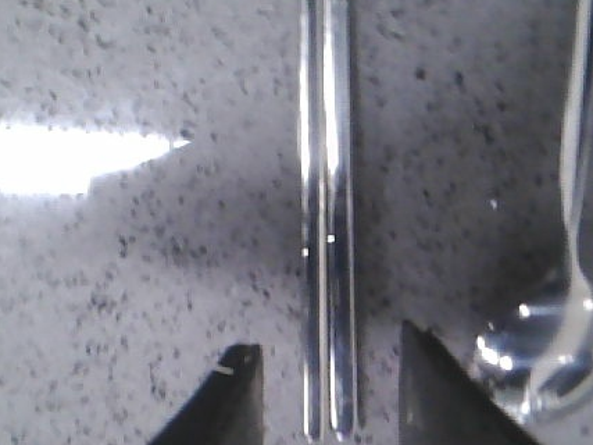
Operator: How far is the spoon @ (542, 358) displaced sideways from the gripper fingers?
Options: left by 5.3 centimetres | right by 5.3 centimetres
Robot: right by 5.3 centimetres
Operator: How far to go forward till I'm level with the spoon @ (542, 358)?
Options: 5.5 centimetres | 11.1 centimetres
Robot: 5.5 centimetres
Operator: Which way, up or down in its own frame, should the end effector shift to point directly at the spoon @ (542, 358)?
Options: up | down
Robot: down
